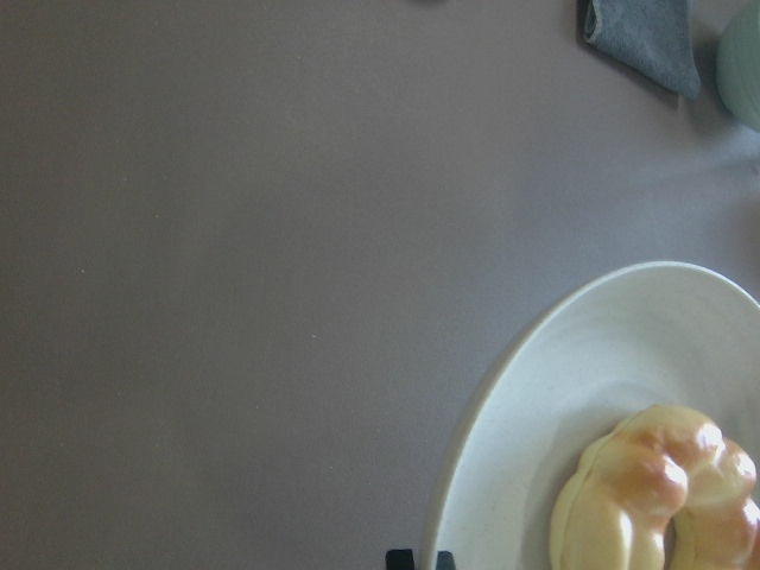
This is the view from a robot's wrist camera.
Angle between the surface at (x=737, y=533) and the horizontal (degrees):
40°
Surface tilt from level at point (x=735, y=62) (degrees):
68°
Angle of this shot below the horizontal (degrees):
59°
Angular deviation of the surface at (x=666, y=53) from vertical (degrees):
88°
